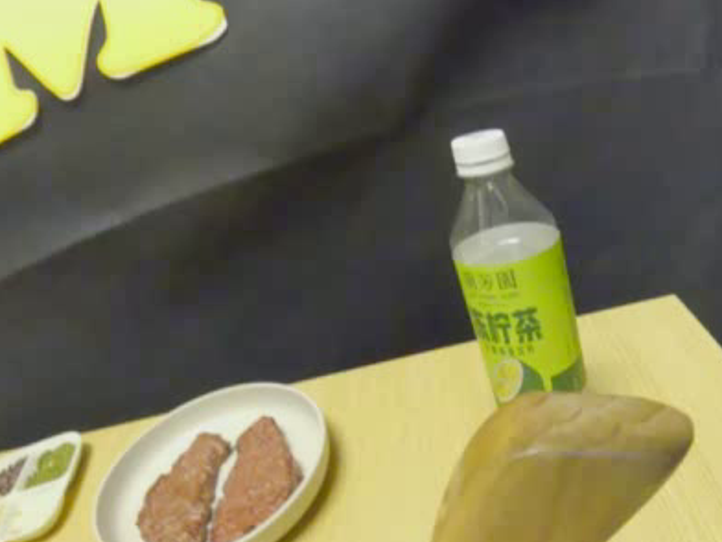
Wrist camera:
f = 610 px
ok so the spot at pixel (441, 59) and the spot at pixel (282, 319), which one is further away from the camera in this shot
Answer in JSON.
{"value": "spot at pixel (282, 319)"}

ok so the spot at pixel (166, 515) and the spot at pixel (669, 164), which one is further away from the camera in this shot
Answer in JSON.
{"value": "spot at pixel (669, 164)"}

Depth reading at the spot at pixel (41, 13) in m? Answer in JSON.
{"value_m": 0.566}

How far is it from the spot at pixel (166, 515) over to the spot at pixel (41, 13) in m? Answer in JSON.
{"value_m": 0.636}

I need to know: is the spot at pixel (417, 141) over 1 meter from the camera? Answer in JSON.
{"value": false}

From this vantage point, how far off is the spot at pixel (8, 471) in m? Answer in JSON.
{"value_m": 0.531}

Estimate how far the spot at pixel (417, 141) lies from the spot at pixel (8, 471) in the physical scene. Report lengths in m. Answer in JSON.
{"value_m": 0.593}

